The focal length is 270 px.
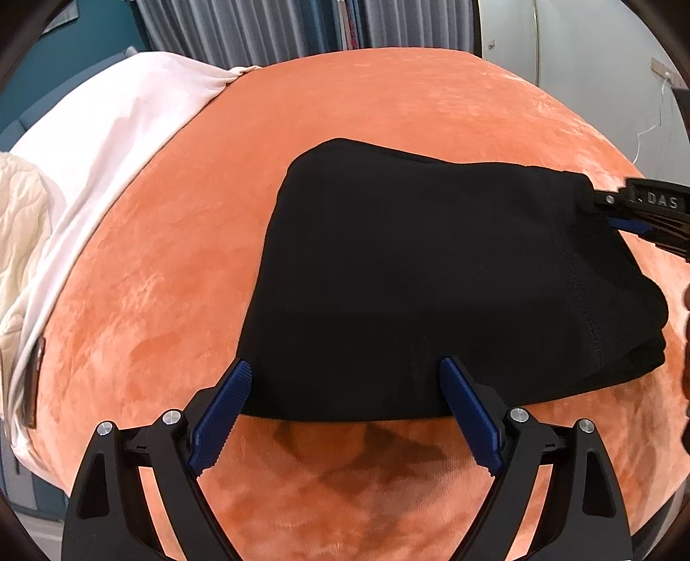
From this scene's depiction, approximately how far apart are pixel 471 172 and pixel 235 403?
24.6 centimetres

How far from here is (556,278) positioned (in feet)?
0.466

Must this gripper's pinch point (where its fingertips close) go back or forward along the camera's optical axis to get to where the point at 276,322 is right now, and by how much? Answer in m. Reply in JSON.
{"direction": "forward", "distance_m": 0.025}

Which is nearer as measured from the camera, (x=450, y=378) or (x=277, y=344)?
(x=450, y=378)

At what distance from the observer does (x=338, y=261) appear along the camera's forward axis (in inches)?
6.80

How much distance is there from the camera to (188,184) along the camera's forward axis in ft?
0.985

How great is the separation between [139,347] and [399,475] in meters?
0.206

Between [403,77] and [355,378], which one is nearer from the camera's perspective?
[355,378]

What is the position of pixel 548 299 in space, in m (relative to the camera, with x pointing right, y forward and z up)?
(0.133, 0.136, -0.008)

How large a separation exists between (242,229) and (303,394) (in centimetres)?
15.5

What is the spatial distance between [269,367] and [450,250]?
0.134 metres

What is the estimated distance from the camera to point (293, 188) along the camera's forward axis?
0.738 ft

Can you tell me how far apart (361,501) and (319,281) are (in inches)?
5.09

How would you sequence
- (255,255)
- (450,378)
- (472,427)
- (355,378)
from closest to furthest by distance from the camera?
(472,427) < (450,378) < (355,378) < (255,255)

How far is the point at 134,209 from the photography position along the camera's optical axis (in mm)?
308

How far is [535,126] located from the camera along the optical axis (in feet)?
1.014

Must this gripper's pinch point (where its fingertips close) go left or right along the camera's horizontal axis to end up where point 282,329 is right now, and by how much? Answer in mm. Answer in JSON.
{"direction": "left", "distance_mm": 35}

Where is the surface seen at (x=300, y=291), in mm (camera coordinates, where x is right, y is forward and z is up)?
(-27, 166, -3)

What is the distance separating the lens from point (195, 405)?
0.076 m

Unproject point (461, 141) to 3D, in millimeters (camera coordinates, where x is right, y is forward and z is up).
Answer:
(145, 268, 179)

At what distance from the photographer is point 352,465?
108 mm

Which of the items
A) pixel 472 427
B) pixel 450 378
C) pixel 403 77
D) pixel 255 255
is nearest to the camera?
pixel 472 427

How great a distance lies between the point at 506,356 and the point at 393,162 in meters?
0.192

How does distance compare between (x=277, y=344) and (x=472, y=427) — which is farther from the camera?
(x=277, y=344)

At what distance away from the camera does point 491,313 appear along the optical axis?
139mm

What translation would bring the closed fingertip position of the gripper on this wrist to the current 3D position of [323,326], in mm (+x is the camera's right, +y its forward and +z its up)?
(-11, 20, 13)

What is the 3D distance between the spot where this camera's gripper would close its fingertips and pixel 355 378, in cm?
1.4
